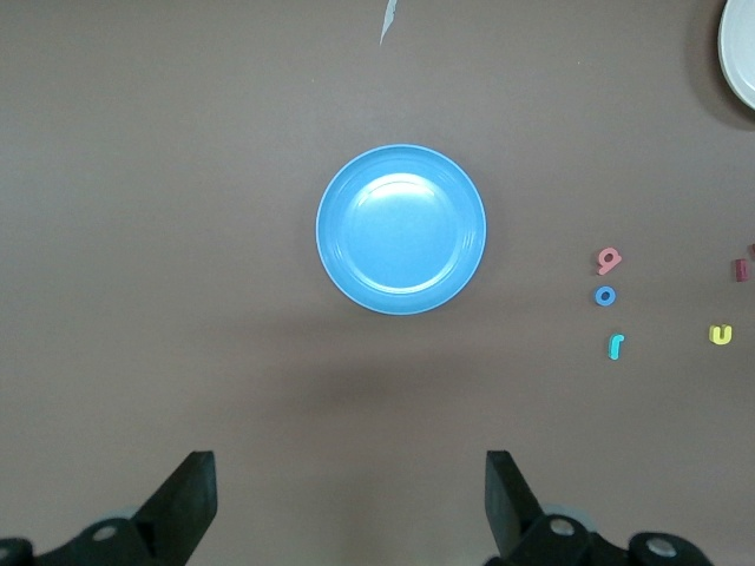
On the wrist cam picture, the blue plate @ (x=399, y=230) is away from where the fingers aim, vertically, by 9.7 centimeters up.
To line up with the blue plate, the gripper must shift right.
